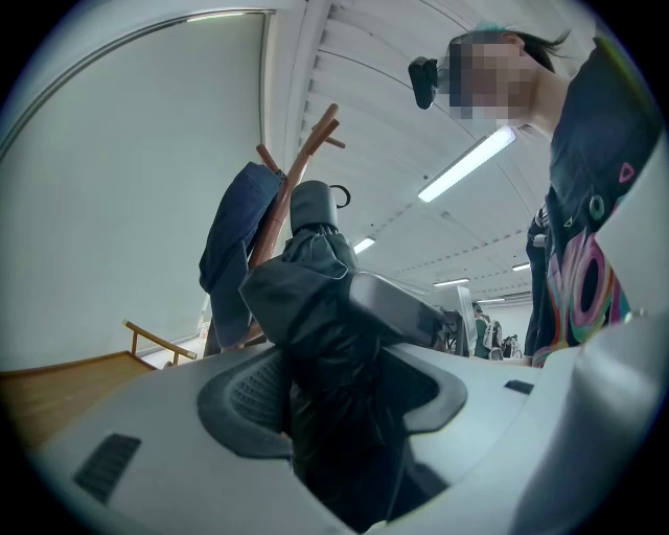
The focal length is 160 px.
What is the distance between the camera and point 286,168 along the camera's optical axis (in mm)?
1910

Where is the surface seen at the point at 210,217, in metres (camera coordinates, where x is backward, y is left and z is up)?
(-1.127, 1.070, 0.426)

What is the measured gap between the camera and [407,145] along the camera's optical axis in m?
1.420

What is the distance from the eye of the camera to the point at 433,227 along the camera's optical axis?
2665 mm

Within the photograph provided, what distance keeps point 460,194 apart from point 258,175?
264.8 centimetres

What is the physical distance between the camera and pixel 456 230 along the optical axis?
253.3 centimetres

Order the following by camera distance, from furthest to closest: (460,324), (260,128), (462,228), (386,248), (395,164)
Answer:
(386,248)
(462,228)
(395,164)
(260,128)
(460,324)

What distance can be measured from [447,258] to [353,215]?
2.748 meters

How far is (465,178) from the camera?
59.79 inches

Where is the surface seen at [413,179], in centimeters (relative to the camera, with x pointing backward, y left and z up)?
(-183.6, -106.0, 118.6)

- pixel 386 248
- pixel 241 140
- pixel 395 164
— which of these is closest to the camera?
pixel 241 140

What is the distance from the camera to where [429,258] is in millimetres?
3897

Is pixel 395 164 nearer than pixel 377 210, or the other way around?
pixel 395 164

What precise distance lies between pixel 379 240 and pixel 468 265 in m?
2.702

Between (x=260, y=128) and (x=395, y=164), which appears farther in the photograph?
(x=395, y=164)

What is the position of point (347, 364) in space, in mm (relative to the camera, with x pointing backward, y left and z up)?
(-95, -9, -65)

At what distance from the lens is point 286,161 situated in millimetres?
1781

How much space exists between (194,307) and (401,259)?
461.7cm

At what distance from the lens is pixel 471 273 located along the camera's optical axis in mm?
3980

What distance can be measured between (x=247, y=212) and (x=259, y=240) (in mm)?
72

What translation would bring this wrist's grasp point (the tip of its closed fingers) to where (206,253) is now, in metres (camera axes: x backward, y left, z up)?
(-0.063, 0.175, 0.071)

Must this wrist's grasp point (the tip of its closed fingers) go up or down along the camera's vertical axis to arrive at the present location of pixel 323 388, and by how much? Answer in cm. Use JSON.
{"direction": "down", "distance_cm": 3.2}

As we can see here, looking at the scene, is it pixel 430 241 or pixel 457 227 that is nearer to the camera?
pixel 457 227

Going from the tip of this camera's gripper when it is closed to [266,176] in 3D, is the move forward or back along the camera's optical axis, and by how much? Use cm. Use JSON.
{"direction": "forward", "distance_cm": 10.4}

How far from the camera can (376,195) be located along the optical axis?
2.332 meters

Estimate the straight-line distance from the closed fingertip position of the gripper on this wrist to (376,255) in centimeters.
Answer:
456.3

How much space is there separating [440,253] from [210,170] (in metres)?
4.408
